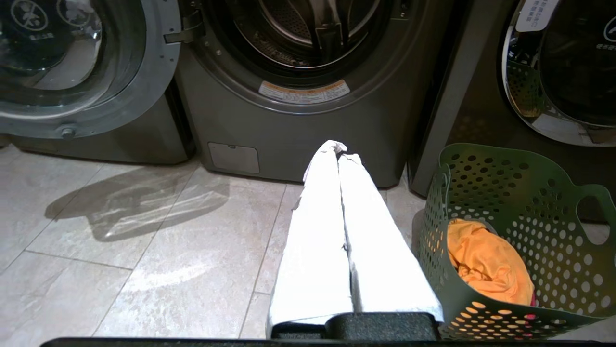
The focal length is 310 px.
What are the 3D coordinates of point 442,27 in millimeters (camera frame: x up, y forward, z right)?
(314, 663, 293)

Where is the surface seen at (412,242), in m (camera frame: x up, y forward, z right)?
(-0.189, 0.878, 0.300)

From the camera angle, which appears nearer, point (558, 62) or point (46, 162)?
point (558, 62)

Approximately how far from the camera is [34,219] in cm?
93.8

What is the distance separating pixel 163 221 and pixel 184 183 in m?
0.16

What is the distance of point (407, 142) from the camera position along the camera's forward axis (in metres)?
0.88

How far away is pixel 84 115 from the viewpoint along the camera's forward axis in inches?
27.24

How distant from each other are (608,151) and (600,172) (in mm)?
77

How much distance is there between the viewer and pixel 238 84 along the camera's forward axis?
806 millimetres

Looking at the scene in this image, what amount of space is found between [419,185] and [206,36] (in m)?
0.73

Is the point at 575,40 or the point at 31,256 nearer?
the point at 575,40

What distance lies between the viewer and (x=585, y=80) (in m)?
0.65

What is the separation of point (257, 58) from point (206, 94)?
0.552 feet

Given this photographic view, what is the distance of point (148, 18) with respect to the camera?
0.64 m

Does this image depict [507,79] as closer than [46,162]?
Yes

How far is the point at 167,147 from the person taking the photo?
1.02 meters

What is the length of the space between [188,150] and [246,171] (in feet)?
0.76

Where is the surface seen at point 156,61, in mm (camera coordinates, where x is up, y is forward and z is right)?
(253, 702, -332)

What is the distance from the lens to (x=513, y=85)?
2.222ft

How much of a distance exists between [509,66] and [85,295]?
1116 mm

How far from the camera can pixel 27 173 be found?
3.536ft
